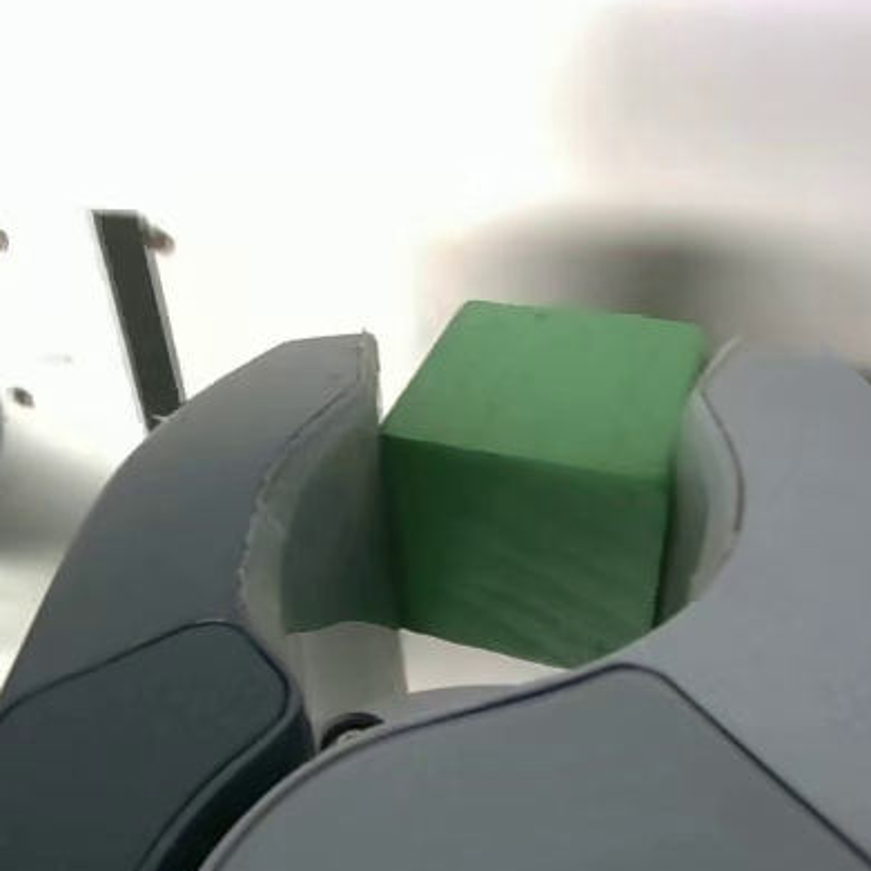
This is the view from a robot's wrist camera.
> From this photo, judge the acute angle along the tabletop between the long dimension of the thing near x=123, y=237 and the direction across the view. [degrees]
87
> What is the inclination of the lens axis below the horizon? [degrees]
55
